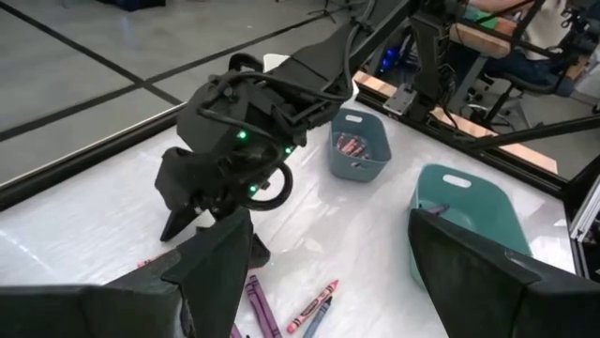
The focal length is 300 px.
(1) Which is closer: the point at column 128, row 161, the point at column 47, row 277?
Solution: The point at column 47, row 277 is closer to the camera.
(2) Which is closer: the point at column 573, row 296, the point at column 242, row 168?
Solution: The point at column 573, row 296 is closer to the camera.
(3) Which is closer: the point at column 220, row 29, the point at column 543, row 237?
Solution: The point at column 543, row 237 is closer to the camera.
(4) If I drew a straight line from the point at column 220, row 29 to the point at column 441, row 304, how long would it be?
Solution: It's about 301.7 centimetres.
(5) Let me know the depth of the point at column 441, row 304.
Solution: That's 8.6 centimetres.
(6) If you measured straight from the point at column 543, row 237 to the point at column 128, row 161 with a ruler, what would you get?
Solution: Just about 75.2 centimetres.
(7) How much is the distance from the point at column 47, row 277 to the point at column 242, row 168?
Solution: It comes to 24.9 centimetres.
